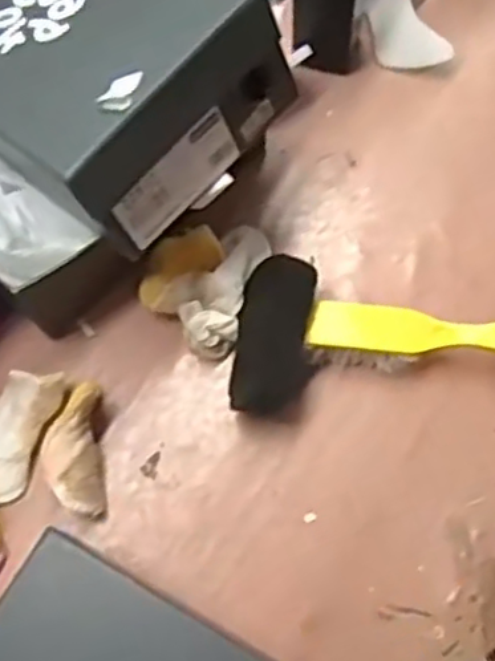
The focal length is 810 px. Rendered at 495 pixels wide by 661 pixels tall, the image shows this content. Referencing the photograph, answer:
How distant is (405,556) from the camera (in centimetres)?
59.4

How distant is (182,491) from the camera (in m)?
0.63

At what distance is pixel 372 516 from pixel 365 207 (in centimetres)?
26.8

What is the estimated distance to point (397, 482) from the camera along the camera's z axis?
61.7 centimetres

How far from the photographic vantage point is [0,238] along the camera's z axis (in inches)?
24.56

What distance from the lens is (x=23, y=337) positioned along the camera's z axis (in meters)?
0.68

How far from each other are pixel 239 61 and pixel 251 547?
34.7 centimetres

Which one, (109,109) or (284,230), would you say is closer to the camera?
(109,109)

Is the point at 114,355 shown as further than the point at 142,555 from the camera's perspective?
Yes

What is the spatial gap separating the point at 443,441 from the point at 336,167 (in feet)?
0.86

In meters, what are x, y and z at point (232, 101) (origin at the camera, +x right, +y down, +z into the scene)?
(-0.009, -0.155, 0.565)

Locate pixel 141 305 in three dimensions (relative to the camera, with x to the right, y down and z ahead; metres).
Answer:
(-0.087, -0.019, 0.690)

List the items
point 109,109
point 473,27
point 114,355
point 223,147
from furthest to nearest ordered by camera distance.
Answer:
point 473,27, point 114,355, point 223,147, point 109,109

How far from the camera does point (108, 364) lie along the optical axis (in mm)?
675

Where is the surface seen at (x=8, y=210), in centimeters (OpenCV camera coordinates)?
(-18.7, -9.3, 66.3)

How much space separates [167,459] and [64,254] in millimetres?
182

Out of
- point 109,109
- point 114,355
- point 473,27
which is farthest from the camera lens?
point 473,27

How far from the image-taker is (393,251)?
2.270 ft

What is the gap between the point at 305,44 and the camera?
0.72 meters

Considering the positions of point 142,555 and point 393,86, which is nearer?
point 142,555

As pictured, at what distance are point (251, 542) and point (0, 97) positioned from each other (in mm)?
363

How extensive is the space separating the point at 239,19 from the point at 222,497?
0.34 meters

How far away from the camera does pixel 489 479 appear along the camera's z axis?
60.5 cm
